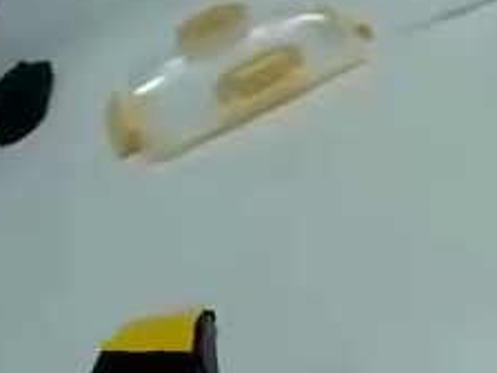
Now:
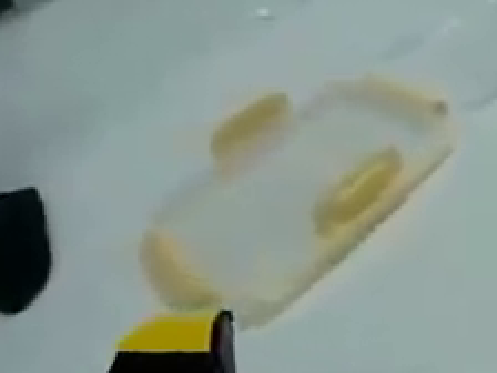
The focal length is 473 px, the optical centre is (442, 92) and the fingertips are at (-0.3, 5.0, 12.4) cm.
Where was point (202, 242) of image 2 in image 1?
[151, 103]
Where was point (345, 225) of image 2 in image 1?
[245, 99]
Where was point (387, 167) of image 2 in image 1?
[285, 59]
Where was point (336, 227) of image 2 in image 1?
[236, 99]
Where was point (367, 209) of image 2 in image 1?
[266, 90]
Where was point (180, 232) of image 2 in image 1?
[136, 93]
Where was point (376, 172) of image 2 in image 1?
[274, 60]
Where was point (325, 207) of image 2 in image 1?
[225, 80]
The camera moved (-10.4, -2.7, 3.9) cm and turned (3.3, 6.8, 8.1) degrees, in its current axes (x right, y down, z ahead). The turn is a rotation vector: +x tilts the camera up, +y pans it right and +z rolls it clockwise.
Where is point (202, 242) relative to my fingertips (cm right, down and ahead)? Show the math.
Match in image 1: (151, 103)
Lens distortion: too large to triangulate
Depth by eye ≈ 22.6 cm
Right of the camera ≈ -13.2 cm
Down from the camera ≈ 8.2 cm
From the fingertips = (right, down, depth) − fingertips = (-13.2, 8.2, 22.6) − (-0.3, 5.0, 12.4) = (-12.9, 3.2, 10.2) cm
Between the fingers? no
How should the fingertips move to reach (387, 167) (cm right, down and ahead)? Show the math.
Match in image 1: (285, 59)
Lens distortion: small
Corrected for the turn = (285, 59) rotated by (-3.3, -6.8, -8.1) degrees = (219, 113)
Disparity in x = 219 − 387 = -168 px
Pixels from centre = 219 − 442 = -223 px
Depth = (focal length × move right − pixels from centre × move ahead) ÷ disparity = (473 × (-10.4) − (-223) × 3.9) ÷ (-168) = (-4919.2 − (-869.7)) ÷ (-168) = -4049.5 ÷ (-168) = 24.1 cm
Right of the camera = (x − centre x) × depth ÷ focal length = (387 − 442) × 24.1 ÷ 473 = -2.8 cm
Down from the camera = (y − centre y) × depth ÷ focal length = (167 − 92) × 24.1 ÷ 473 = 3.8 cm
From the fingertips = (right, down, depth) − fingertips = (-2.8, 3.8, 24.1) − (-0.3, 5.0, 12.4) = (-2.5, -1.2, 11.7) cm
Between the fingers? no
